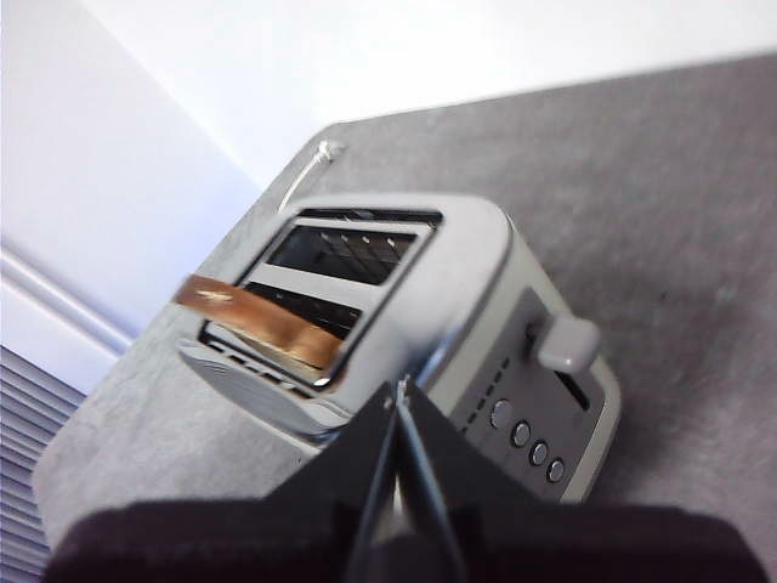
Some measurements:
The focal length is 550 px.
Is the lever right of the gripper or left of it?
Right.
How far is the lever beyond where the jaws currently end, along the gripper axis (mm)?
Roughly 118 mm.
